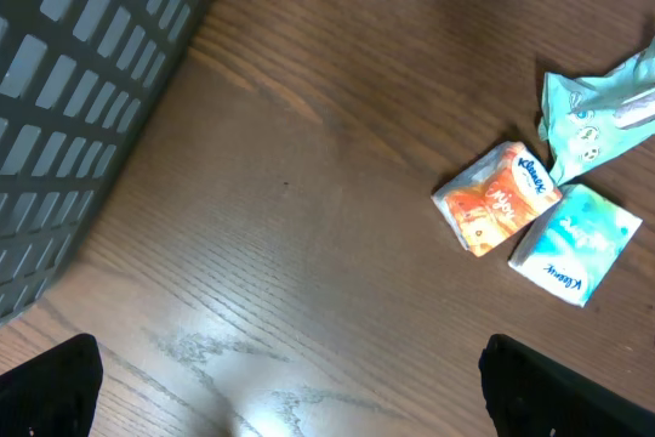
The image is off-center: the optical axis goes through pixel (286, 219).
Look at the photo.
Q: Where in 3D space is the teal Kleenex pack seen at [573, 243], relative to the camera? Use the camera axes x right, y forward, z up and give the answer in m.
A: [0.200, 0.272, -0.016]
